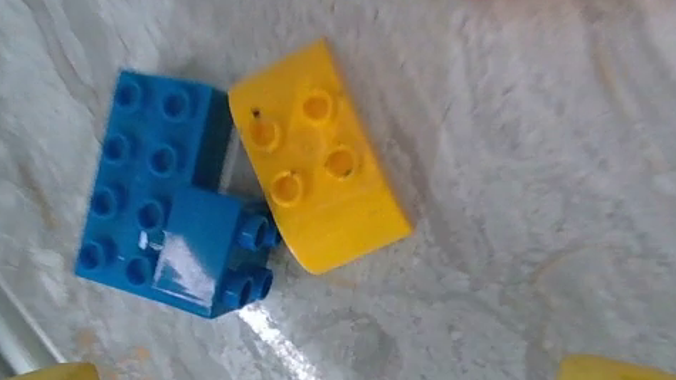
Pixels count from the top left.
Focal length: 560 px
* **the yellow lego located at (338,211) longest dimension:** 0.06 m
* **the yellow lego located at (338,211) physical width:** 0.03 m
